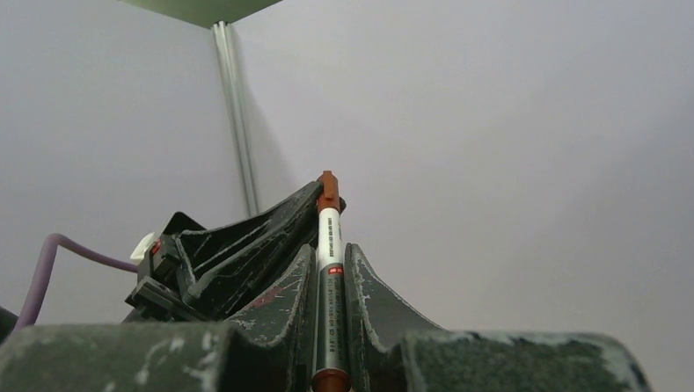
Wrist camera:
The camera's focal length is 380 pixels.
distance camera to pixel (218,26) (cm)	92.0
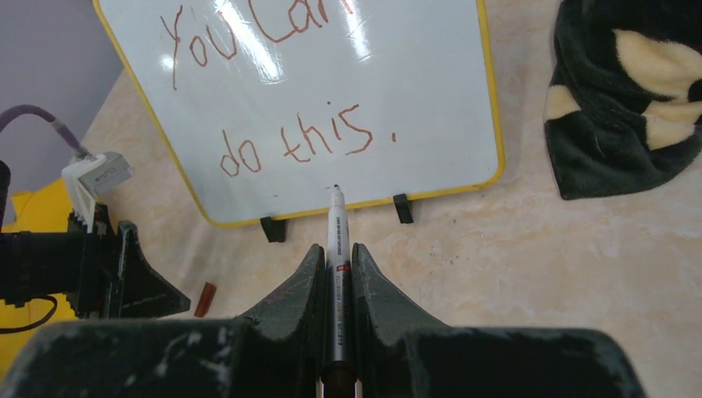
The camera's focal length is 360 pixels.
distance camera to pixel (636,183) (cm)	31.1
